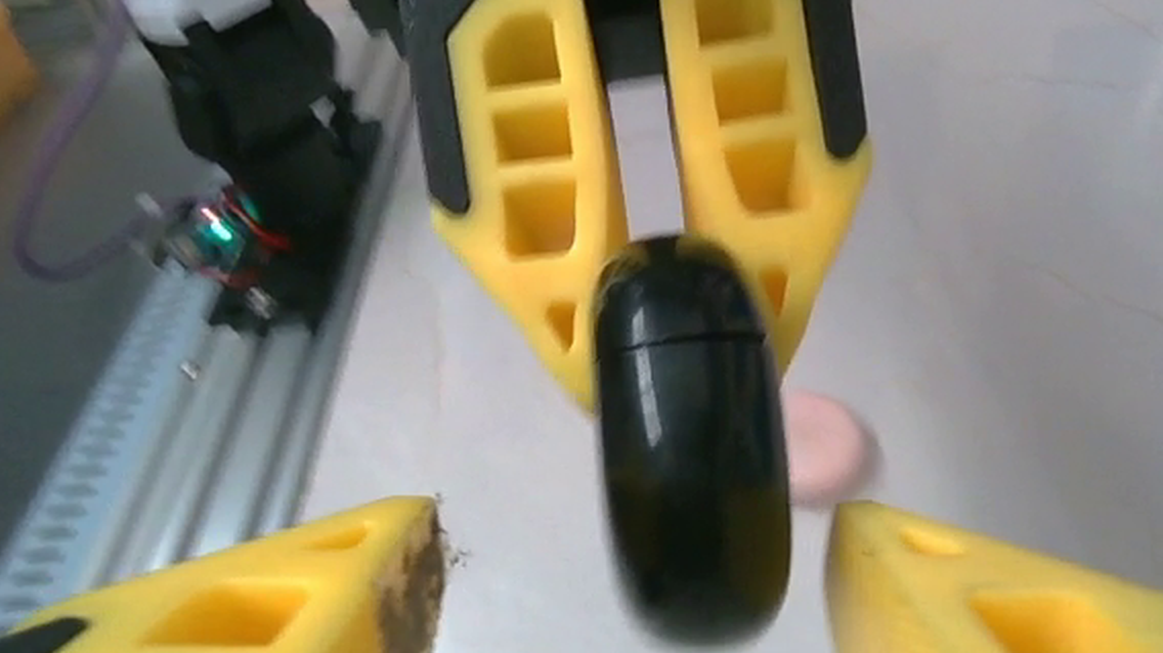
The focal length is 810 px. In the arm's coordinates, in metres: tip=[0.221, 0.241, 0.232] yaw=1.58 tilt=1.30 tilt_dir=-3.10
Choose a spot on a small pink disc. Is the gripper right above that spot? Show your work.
Small pink disc: pixel (824, 434)
Spot straight below the gripper: (634, 537)
Offset right in the image ≈ 0.060 m
Offset up in the image ≈ 0.149 m
Image right, in the arm's axes = (cos(yaw), sin(yaw)) = (cos(1.58), sin(1.58)) = (-0.009, 1.000)
Image up, in the arm's axes = (-sin(yaw), cos(yaw)) = (-1.000, -0.009)
Move = offset right × image right + offset up × image up = 0.060 × (-0.009, 1.000) + 0.149 × (-1.000, -0.009) = (-0.150, 0.059) m
Goal = tip + move = (0.221, 0.241) + (-0.150, 0.059) = (0.071, 0.300) m
Distance to move = √((-0.150)² + 0.059²) = 0.161 m
Lined up (within 0.02 m)? 0.161 ≥ 0.02, so no
